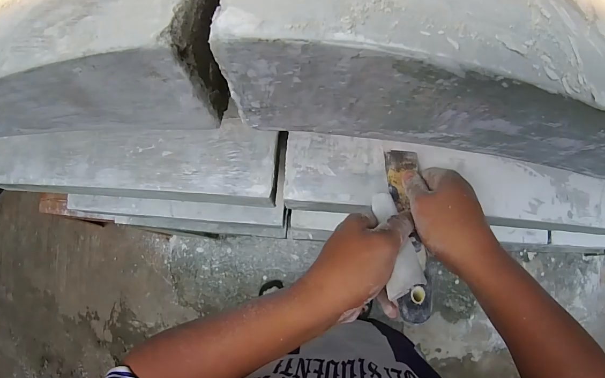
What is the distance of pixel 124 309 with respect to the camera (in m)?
1.397

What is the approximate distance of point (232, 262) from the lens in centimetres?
139.3

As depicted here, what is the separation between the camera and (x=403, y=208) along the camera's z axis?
317mm

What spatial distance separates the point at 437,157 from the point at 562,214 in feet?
0.691

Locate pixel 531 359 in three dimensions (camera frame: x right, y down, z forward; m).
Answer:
(0.205, 0.147, 0.210)

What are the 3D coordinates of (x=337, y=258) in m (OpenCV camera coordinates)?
(0.028, 0.055, 0.256)

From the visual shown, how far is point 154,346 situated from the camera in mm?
273

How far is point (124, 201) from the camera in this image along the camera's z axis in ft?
2.109

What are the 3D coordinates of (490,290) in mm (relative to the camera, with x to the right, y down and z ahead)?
(156, 81, 231)

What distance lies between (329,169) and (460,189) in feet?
0.474

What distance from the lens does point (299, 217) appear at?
63.2 centimetres

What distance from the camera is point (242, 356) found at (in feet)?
0.826

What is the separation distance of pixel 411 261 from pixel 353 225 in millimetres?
57

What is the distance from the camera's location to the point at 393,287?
24.8 cm

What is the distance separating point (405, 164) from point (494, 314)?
18.5cm

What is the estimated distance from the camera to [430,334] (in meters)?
1.329
